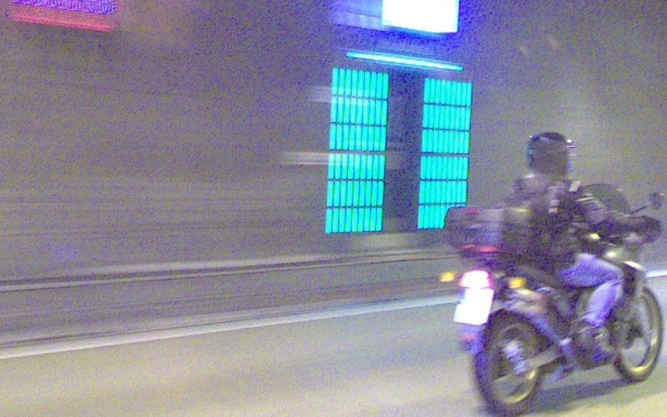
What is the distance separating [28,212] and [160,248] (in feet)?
5.31

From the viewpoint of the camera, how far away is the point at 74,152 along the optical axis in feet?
24.0

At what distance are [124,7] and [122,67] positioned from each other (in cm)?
64

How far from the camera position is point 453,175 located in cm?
402

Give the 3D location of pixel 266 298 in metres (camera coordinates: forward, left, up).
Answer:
(7.87, 0.73, -0.92)

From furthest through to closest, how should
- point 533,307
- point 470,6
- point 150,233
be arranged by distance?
point 470,6, point 150,233, point 533,307

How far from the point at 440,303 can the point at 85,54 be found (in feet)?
15.6

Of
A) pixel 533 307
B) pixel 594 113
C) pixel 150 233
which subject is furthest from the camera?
pixel 594 113

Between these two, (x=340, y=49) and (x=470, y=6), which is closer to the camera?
(x=340, y=49)

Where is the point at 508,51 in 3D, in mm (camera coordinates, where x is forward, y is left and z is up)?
(12377, -2737, 2438)

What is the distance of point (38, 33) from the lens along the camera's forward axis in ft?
22.6

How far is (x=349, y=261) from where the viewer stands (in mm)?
3845

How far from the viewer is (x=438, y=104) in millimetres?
11333

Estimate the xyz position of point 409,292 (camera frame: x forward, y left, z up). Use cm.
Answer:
(396, -37, -41)

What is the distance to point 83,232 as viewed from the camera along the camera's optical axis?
24.6 feet

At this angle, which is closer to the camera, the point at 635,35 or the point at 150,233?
the point at 150,233

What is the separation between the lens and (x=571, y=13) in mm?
13558

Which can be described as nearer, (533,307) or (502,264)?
(502,264)

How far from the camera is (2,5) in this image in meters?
6.66

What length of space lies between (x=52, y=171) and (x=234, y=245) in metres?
2.52

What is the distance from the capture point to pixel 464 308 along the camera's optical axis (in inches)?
165

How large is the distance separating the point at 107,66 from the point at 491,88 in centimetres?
669

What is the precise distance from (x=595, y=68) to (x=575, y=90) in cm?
76
